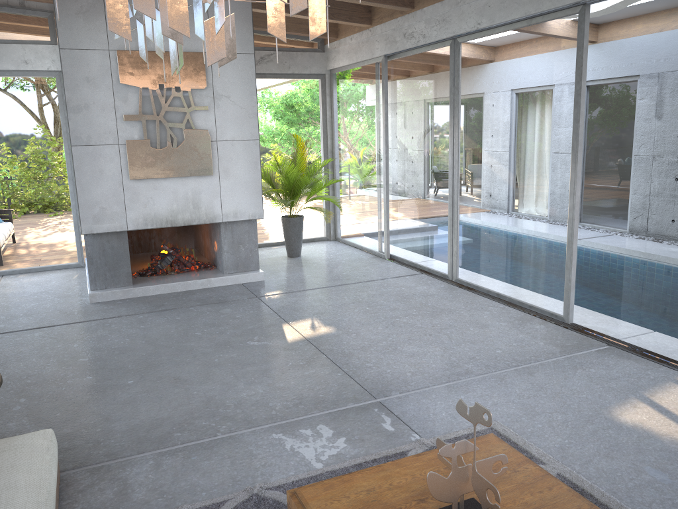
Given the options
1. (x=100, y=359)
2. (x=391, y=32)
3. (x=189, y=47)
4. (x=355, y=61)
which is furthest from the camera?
(x=355, y=61)

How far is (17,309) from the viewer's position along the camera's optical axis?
6.35 metres

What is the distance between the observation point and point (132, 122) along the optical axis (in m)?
6.35

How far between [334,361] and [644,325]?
9.77 ft

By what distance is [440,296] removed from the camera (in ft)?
20.8

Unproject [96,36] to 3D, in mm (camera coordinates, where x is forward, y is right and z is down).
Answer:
(6067, -2500, -2254)

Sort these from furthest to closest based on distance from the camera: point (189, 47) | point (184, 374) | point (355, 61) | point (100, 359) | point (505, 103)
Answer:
point (355, 61) > point (189, 47) > point (505, 103) > point (100, 359) > point (184, 374)

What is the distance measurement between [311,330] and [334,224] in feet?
15.1

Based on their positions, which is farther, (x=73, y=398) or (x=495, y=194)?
(x=495, y=194)

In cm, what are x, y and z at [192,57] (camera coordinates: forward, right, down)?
(644, -161, -215)

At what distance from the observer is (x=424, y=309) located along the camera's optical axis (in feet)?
19.4

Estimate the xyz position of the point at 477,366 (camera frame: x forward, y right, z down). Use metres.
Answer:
(4.47, 1.05, 0.85)

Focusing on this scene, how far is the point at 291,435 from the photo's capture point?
3529mm

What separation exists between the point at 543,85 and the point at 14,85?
658 cm

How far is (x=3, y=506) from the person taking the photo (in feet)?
7.94

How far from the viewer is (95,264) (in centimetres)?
657

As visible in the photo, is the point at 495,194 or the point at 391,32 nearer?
the point at 495,194

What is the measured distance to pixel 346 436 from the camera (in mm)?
3496

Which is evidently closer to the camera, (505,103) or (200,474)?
(200,474)

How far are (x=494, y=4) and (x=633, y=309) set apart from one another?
130 inches

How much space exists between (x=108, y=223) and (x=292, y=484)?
14.4ft

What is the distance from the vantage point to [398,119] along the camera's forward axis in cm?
771

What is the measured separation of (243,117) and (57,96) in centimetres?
291
